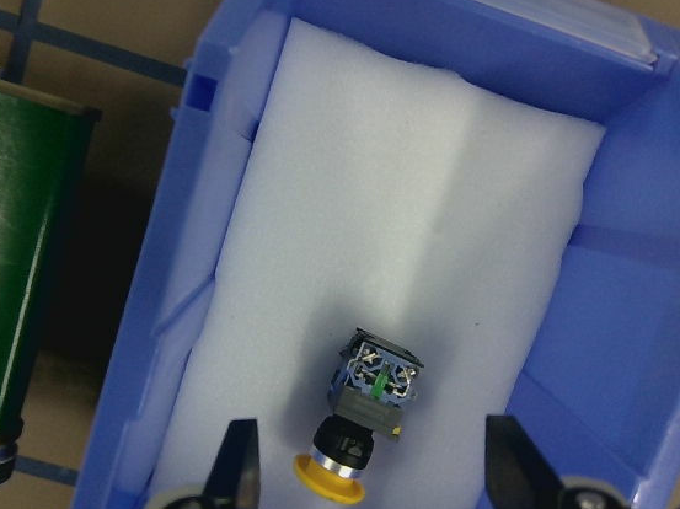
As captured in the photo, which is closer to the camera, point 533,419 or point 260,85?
point 260,85

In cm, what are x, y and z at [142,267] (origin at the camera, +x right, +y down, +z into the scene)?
(-6.5, 0.4, 18.6)

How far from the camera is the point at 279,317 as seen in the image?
301mm

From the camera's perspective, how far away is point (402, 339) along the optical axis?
12.14 inches

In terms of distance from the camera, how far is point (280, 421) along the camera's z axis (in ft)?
1.01

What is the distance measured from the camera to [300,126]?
11.37 inches

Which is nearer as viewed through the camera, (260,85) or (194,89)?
(194,89)

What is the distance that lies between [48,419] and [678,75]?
1.222 ft

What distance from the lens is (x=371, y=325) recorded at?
1.005ft

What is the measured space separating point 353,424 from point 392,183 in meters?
0.12

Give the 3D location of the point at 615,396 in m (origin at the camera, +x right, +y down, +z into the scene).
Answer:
(0.114, 0.059, 0.240)

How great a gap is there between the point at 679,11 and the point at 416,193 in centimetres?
18.9

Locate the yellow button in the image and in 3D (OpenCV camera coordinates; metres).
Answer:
(369, 417), at (0.014, 0.078, 0.277)

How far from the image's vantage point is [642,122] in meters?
0.27

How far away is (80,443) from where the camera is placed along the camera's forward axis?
332 millimetres

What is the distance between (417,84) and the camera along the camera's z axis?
291 mm

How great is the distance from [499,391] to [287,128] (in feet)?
0.59

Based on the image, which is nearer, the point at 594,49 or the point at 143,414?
the point at 143,414
